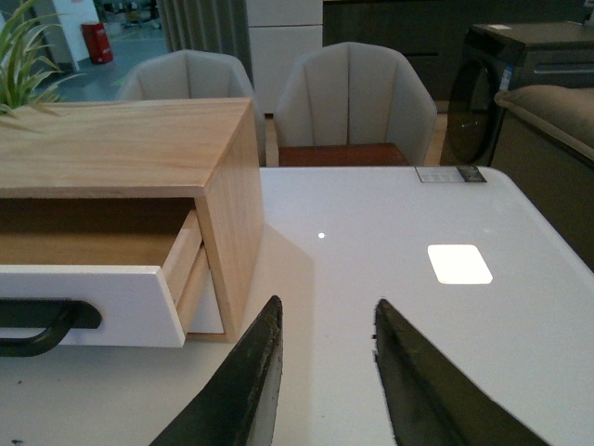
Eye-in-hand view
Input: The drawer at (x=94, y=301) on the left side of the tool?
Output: yes
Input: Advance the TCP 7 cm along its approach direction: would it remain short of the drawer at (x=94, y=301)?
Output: yes
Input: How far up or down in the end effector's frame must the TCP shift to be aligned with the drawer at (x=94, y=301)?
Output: 10.5 cm down
